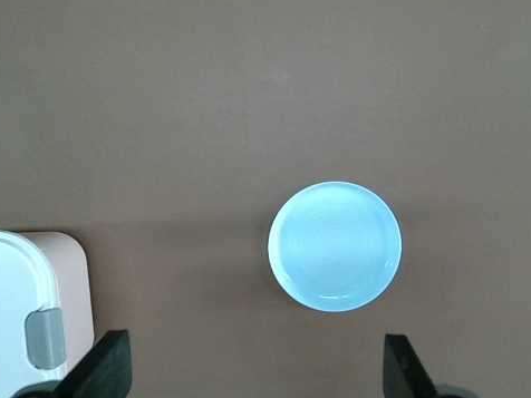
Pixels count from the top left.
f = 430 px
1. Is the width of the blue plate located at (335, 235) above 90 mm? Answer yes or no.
yes
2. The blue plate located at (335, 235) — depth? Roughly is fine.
61 cm
